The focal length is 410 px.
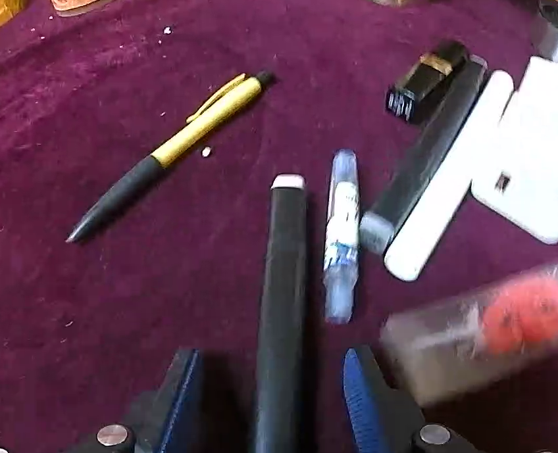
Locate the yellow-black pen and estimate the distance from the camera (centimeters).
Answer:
(169,158), 17.1 centimeters

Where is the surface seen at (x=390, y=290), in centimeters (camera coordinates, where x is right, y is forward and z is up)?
(3.9, 13.7, -2.2)

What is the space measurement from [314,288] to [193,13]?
230mm

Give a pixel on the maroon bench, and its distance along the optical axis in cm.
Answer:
(4, 181), 18.1 cm

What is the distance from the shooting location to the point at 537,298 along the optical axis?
0.406ft

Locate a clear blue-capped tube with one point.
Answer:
(341,240)

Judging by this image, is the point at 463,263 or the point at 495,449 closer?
the point at 495,449

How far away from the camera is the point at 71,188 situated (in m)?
0.17

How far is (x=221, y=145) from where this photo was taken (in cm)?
18.1

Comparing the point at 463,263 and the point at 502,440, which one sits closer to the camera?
the point at 502,440

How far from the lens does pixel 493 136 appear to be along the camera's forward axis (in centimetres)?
14.7

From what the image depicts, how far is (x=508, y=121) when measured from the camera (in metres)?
0.14

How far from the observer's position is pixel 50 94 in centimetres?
22.2

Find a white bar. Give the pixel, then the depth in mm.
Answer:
[452,181], 148 mm

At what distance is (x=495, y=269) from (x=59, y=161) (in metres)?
0.21

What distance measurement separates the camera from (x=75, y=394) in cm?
11.9

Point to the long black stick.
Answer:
(281,338)

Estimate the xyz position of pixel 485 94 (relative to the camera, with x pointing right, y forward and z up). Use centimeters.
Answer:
(10.3, 17.7, 6.8)

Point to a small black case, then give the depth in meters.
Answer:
[426,82], 0.178 meters

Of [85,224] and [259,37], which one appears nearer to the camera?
[85,224]

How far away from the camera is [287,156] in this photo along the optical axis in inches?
6.89

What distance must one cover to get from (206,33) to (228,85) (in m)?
0.08

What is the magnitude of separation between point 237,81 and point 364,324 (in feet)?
0.43
